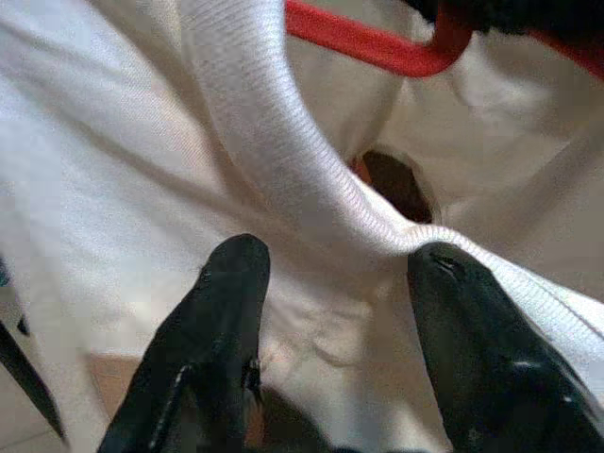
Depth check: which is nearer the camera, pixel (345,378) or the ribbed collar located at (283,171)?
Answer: the ribbed collar located at (283,171)
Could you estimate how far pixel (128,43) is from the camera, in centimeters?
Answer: approximately 11.6 centimeters
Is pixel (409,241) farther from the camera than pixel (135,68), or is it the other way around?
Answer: pixel (135,68)
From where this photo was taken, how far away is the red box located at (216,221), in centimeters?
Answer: I can't find the red box in this picture.
